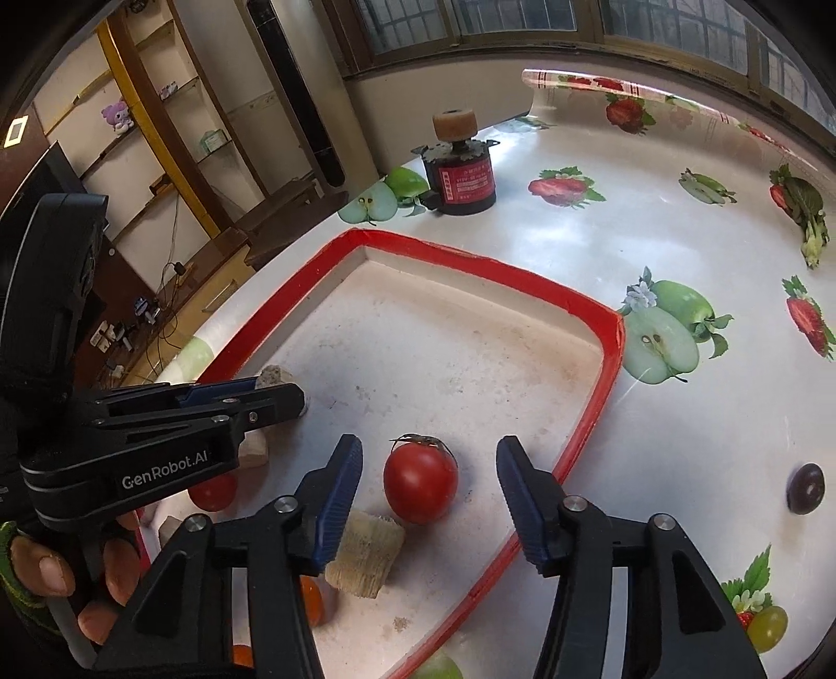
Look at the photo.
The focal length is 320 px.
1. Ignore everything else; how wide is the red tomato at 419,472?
About 3.0 cm.
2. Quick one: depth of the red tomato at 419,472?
About 12.0 cm.
